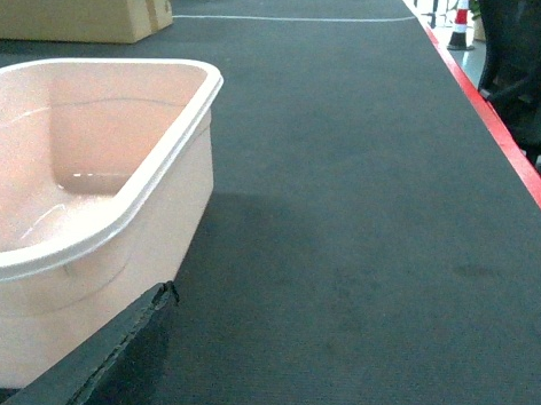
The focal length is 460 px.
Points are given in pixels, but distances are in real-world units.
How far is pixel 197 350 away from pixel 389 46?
0.97m

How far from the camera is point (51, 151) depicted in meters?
0.54

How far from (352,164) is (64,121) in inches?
13.64

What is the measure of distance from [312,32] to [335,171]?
0.80m

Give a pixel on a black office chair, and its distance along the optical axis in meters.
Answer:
(538, 57), 1.397 meters

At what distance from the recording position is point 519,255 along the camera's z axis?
43.0cm

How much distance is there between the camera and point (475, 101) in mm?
798

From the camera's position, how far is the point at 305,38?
47.12 inches

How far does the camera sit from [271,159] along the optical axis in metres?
0.63

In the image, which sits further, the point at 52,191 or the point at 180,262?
the point at 52,191

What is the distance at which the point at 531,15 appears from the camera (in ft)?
4.42

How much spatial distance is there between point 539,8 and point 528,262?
1225mm

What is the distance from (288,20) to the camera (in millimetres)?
1406

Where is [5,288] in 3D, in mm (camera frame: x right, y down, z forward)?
(-132, 43, 246)

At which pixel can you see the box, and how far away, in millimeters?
[57, 318], 269 millimeters

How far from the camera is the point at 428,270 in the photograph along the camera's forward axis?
0.42m

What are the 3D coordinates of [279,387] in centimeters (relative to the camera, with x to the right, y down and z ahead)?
(0.7, 13.2, 33.0)

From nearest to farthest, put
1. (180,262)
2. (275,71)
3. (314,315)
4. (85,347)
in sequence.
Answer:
(85,347), (314,315), (180,262), (275,71)

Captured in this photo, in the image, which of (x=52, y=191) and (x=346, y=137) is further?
(x=346, y=137)
